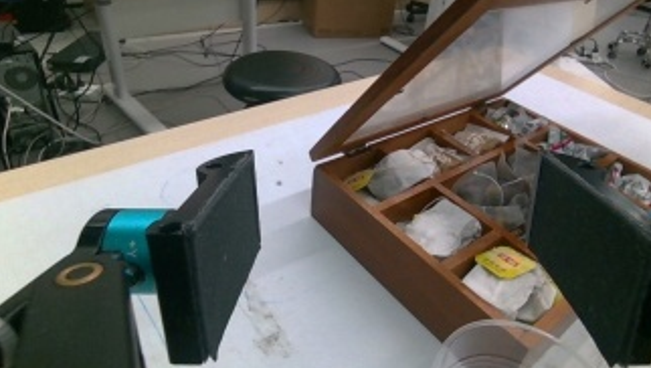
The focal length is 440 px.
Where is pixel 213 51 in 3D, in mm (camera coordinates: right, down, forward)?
(-598, -714, 2380)

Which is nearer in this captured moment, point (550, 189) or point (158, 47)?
point (550, 189)

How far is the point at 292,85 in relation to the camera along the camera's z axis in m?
1.084

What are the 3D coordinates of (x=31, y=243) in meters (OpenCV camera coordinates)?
(-0.210, 0.043, 0.327)

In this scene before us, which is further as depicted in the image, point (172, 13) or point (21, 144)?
point (172, 13)

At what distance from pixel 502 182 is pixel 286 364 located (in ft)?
0.750

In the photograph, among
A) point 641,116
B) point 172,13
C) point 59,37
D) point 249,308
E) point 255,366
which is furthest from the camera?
point 59,37

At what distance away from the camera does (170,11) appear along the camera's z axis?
2048mm

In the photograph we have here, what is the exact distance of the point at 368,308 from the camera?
0.299 metres

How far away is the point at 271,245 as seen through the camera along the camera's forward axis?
34.1 centimetres

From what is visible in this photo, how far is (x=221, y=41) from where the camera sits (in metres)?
2.502

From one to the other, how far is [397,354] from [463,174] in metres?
0.154

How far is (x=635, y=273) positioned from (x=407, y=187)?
10.39 inches

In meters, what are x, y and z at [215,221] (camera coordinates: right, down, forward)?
(-0.020, 0.007, 0.083)

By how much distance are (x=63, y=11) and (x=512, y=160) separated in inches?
104.76

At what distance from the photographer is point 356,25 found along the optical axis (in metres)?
2.727

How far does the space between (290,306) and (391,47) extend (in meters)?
2.594

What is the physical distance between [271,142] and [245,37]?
5.384ft

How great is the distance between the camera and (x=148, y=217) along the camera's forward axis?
0.083 metres

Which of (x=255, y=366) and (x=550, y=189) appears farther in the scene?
(x=255, y=366)

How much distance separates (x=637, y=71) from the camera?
269.4 cm

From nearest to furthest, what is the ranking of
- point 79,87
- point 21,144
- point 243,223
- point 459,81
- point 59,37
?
point 243,223 < point 459,81 < point 21,144 < point 79,87 < point 59,37

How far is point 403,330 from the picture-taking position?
287mm
